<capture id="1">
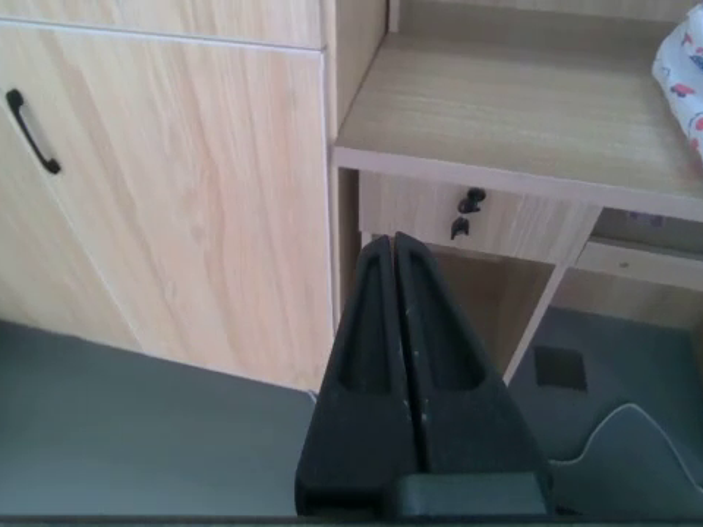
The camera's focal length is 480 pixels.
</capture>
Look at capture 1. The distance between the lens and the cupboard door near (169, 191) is 692 millimetres.
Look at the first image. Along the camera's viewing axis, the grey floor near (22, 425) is 1044 millimetres out.
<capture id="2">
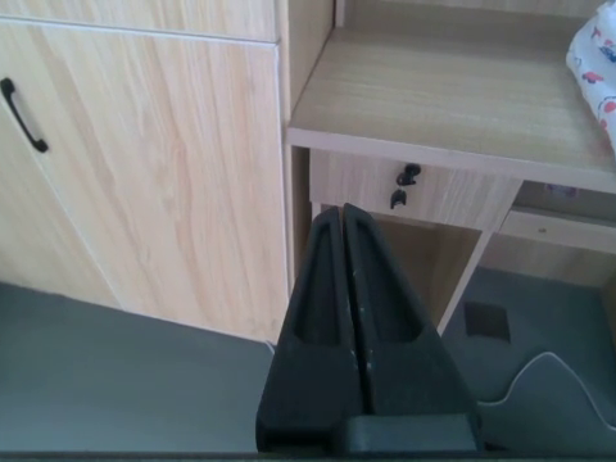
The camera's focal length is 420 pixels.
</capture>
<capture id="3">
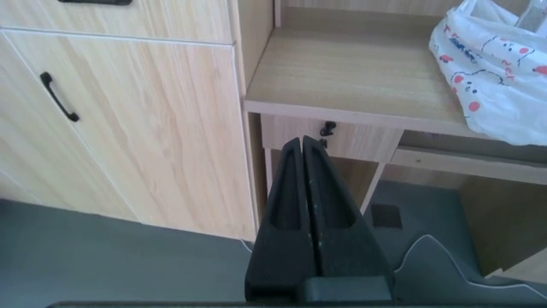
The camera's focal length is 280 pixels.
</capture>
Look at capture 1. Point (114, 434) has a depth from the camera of 1037 millimetres.
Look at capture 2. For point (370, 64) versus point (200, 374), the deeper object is point (200, 374).
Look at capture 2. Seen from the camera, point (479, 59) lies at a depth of 713 millimetres.
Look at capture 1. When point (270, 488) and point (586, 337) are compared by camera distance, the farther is point (586, 337).
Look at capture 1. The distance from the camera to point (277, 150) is 604 millimetres.
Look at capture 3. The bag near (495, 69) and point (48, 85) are 889 millimetres apart.
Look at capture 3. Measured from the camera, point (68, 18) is 485 millimetres away.
